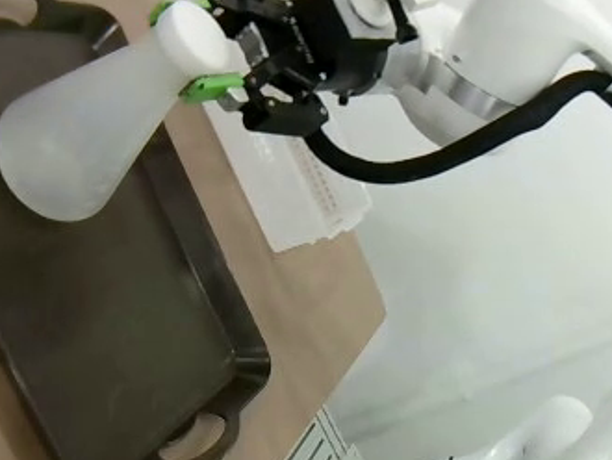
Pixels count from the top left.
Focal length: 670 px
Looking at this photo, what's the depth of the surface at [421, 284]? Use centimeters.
183.8 cm, roughly.
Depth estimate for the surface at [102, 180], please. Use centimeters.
I'd estimate 46.4 cm.
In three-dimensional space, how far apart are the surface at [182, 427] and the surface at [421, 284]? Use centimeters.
Close to 138.5 cm.
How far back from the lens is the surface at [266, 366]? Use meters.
Looks like 0.621 m.
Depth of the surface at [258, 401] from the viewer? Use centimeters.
The surface at [258, 401] sits about 63.9 cm away.
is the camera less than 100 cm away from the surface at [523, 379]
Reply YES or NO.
NO
